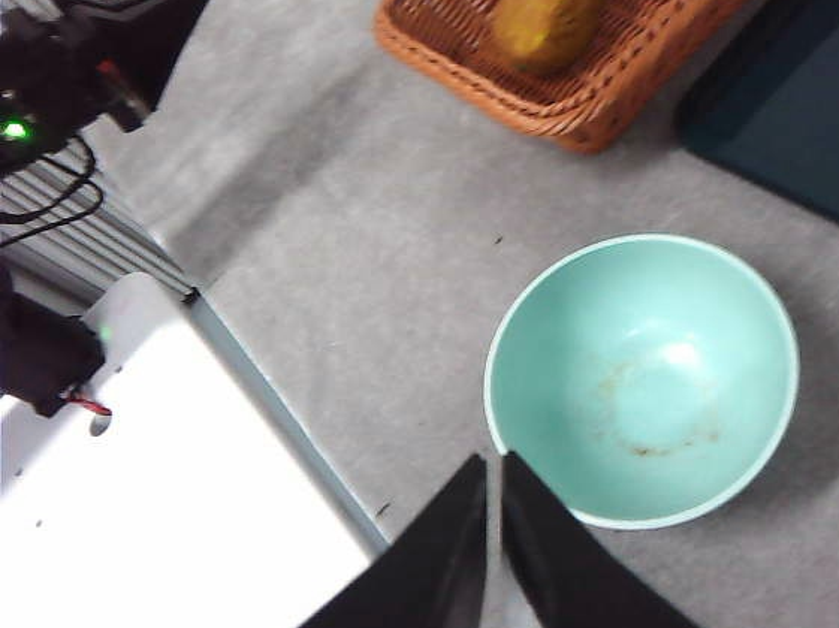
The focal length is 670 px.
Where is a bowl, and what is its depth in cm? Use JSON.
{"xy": [643, 361], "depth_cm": 31.5}
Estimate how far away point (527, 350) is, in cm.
30.0
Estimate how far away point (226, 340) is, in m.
0.435
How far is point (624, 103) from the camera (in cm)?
34.7
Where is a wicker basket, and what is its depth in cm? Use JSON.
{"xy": [619, 68], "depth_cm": 32.2}
